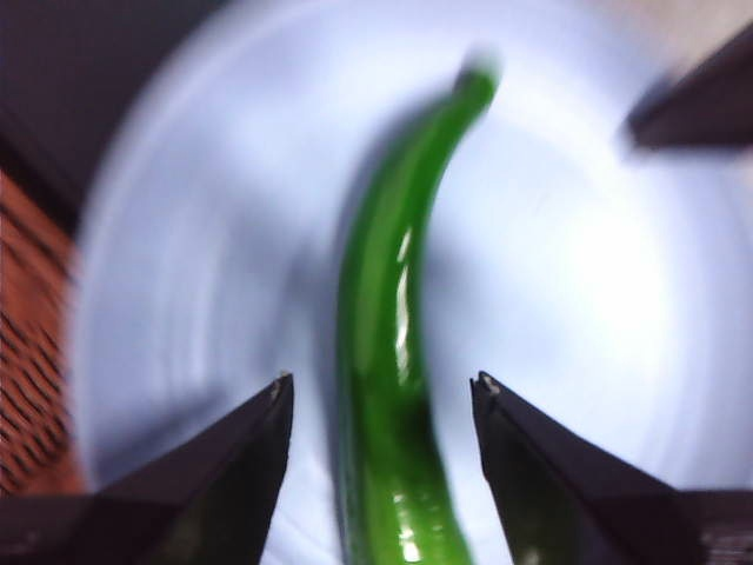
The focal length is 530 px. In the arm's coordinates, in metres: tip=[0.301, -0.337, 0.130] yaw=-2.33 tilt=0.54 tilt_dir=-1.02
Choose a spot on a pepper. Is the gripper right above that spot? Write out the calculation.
Pepper: at (398, 518)
Spot straight below the gripper: (368, 386)
Error right in the image ≈ 0.009 m
Error up in the image ≈ -0.038 m
Image right, in the arm's axes = (cos(yaw), sin(yaw)) = (cos(-2.33), sin(-2.33)) = (-0.688, -0.725)
Image up, in the arm's axes = (-sin(yaw), cos(yaw)) = (0.725, -0.688)
Move = error right × image right + error up × image up = 0.009 × (-0.688, -0.725) + (-0.038) × (0.725, -0.688) = (-0.034, 0.020) m
Goal = tip + move = (0.301, -0.337) + (-0.034, 0.020) = (0.267, -0.317) m
Distance to move = √((-0.034)² + 0.020²) = 0.039 m
Lined up (within 0.02 m)? 0.039 ≥ 0.02, so no
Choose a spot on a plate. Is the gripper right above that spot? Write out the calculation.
Plate: at (600, 305)
Spot straight below the gripper: (368, 386)
Error right in the image ≈ 0.086 m
Error up in the image ≈ 0.028 m
Image right, in the arm's axes = (cos(yaw), sin(yaw)) = (cos(-2.33), sin(-2.33)) = (-0.688, -0.725)
Image up, in the arm's axes = (-sin(yaw), cos(yaw)) = (0.725, -0.688)
Move = error right × image right + error up × image up = 0.086 × (-0.688, -0.725) + 0.028 × (0.725, -0.688) = (-0.039, -0.082) m
Goal = tip + move = (0.301, -0.337) + (-0.039, -0.082) = (0.262, -0.419) m
Distance to move = √((-0.039)² + (-0.082)²) = 0.091 m
Lined up (within 0.02 m)? 0.091 ≥ 0.02, so no
